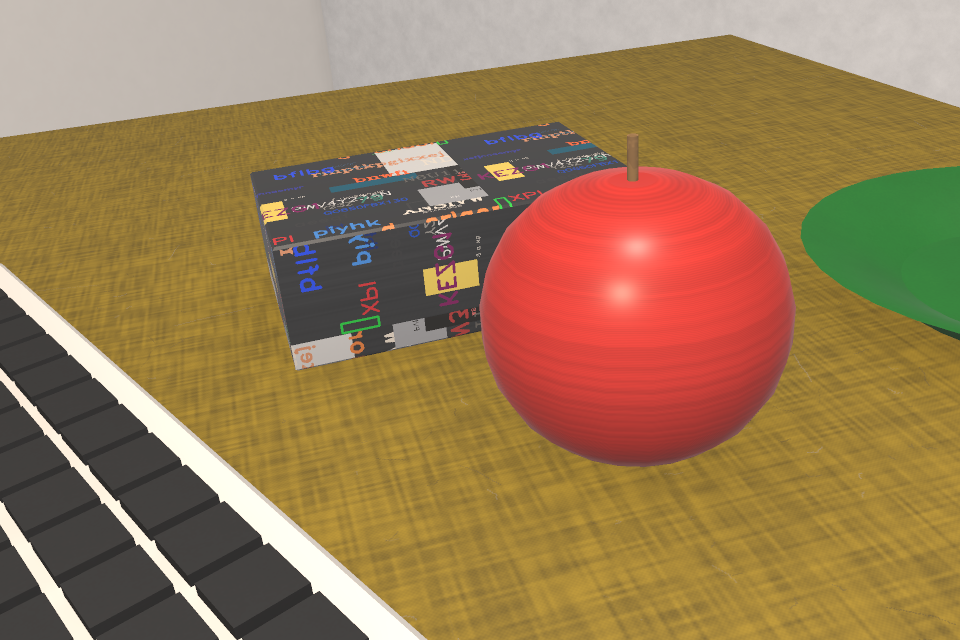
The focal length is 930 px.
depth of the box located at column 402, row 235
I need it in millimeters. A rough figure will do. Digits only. 272
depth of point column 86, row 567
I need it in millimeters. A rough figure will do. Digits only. 186
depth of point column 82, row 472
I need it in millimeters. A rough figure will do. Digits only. 218
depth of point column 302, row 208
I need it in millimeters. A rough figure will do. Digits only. 289
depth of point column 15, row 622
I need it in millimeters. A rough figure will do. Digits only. 171
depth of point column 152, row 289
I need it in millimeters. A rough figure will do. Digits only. 344
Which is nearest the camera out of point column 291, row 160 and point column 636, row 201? point column 636, row 201
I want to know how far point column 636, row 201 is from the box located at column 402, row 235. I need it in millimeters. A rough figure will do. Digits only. 92
